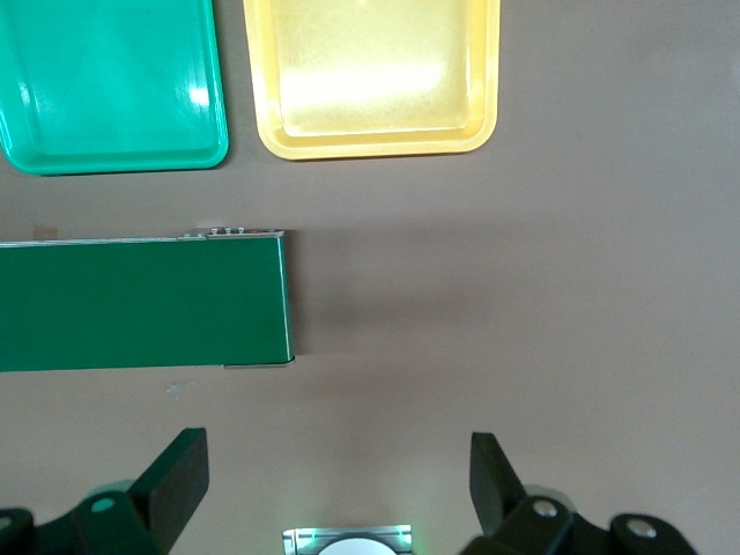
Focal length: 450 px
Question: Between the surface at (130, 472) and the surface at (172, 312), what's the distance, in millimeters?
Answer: The distance is about 312mm.

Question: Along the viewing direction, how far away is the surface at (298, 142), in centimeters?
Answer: Estimated at 51.0cm.

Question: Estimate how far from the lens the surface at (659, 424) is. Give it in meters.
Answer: Roughly 0.638m.

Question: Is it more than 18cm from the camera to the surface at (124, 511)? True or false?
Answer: False.

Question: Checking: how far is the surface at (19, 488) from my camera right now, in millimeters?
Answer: About 655mm.

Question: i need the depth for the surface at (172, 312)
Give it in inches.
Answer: Approximately 19.9in.

